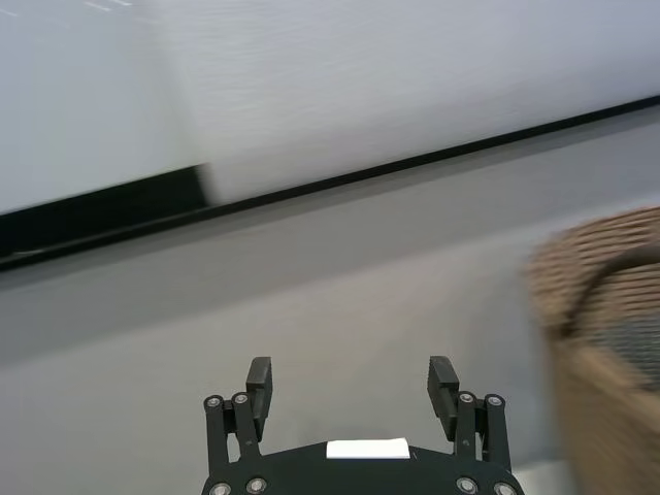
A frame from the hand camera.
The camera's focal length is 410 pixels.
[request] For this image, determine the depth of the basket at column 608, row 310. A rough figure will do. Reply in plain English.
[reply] The depth is 0.45 meters.
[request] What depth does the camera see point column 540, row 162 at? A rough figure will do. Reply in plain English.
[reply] Somewhere near 0.50 meters.
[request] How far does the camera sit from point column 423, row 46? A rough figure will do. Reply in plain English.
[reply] Somewhere near 0.41 meters.
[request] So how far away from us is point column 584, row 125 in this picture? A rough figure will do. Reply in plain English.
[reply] Approximately 0.50 meters.
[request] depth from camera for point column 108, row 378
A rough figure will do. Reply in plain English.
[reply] It's about 0.52 meters away.
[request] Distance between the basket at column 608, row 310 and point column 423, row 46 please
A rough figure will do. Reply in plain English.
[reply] 0.36 meters or so.
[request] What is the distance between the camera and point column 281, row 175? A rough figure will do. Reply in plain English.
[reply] About 0.44 meters.
